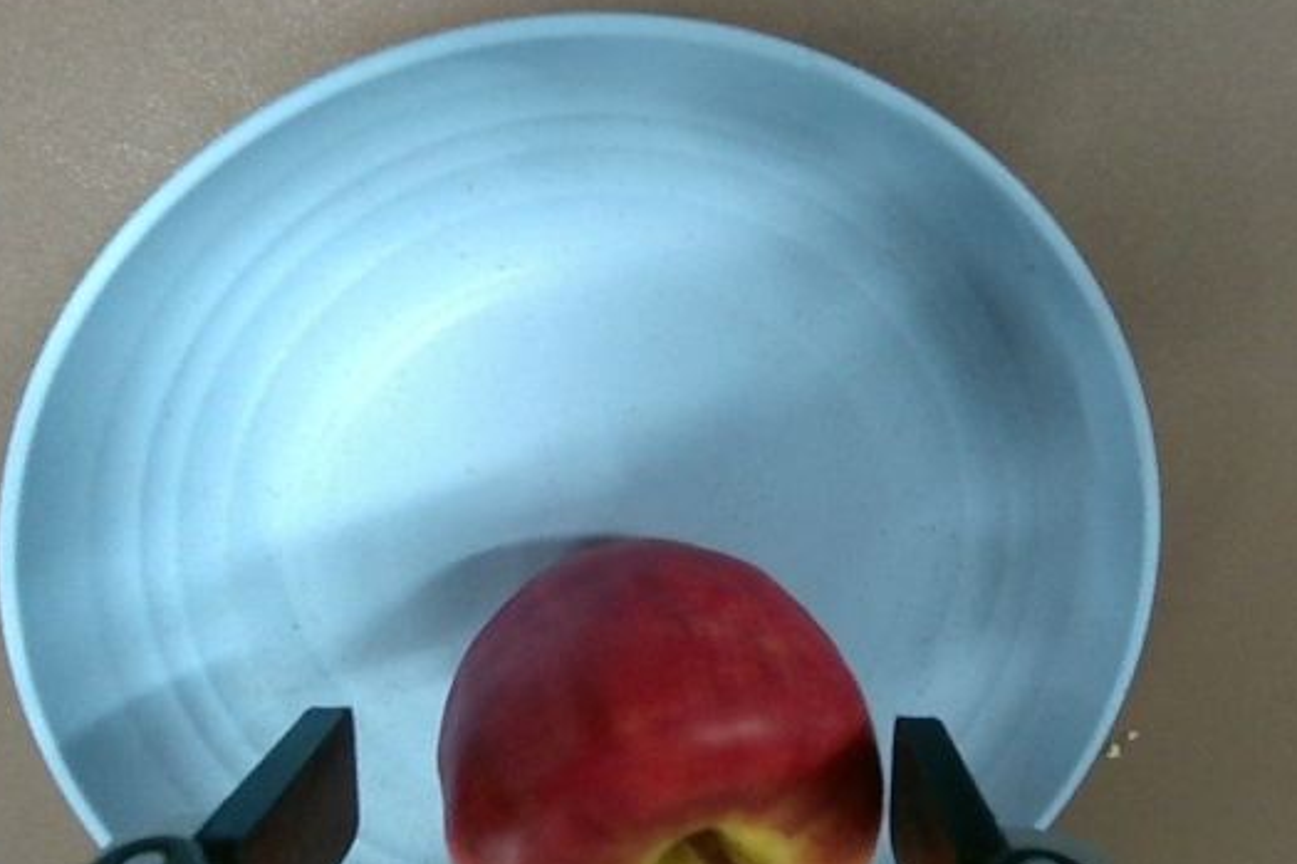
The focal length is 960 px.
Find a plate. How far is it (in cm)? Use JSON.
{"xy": [525, 290], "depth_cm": 16.9}
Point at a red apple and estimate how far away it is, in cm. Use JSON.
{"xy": [659, 761], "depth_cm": 13.2}
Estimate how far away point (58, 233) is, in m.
0.164
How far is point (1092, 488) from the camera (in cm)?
17.9
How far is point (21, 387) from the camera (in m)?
0.171
